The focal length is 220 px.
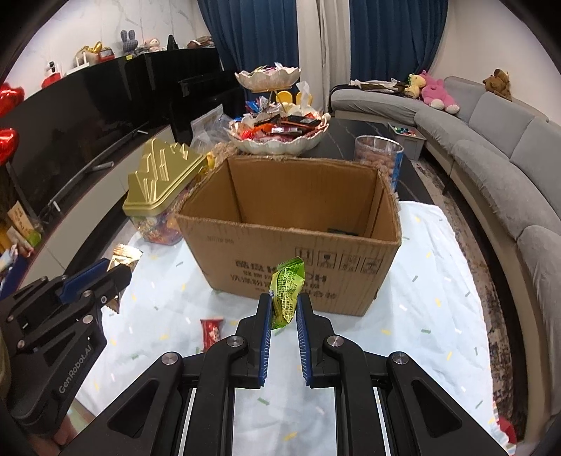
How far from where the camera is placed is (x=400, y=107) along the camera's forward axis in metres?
1.364

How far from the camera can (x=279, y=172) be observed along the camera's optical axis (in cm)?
30.3

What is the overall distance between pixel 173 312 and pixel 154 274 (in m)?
0.098

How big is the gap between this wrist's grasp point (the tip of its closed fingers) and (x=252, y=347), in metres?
0.057

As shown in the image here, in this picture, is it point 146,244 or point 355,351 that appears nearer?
point 355,351

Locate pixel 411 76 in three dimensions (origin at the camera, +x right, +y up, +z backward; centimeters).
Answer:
(140.8, 181.2, -154.4)

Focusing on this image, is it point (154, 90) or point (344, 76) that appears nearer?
point (154, 90)

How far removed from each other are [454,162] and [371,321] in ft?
4.032

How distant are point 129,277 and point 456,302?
42.0 cm

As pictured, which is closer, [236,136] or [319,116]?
[236,136]

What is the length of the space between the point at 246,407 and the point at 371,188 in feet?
1.086

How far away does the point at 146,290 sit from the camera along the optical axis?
0.322m

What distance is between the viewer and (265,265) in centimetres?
22.8

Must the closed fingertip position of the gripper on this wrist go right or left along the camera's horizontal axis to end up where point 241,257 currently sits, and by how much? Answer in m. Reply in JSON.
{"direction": "left", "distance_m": 0.047}

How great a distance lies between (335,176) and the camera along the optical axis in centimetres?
28.5

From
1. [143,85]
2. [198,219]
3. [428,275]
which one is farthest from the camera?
[143,85]

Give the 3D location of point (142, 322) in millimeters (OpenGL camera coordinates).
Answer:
(-230, -132, -280)

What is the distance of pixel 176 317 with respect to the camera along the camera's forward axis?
28.8 centimetres

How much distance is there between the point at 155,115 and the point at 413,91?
2512 millimetres

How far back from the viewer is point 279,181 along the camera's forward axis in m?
0.315

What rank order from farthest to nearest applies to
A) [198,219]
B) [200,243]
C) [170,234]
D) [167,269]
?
[170,234] > [167,269] > [200,243] > [198,219]

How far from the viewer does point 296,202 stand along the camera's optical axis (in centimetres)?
33.6

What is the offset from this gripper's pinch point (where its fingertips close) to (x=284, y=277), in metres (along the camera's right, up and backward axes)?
(-0.001, 0.017, 0.011)

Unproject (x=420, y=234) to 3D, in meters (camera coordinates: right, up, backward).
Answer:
(0.269, 0.014, -0.365)

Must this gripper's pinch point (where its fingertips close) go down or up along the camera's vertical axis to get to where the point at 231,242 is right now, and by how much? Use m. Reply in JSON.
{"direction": "up", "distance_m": 0.035}

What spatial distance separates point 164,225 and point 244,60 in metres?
2.550

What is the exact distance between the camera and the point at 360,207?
311mm
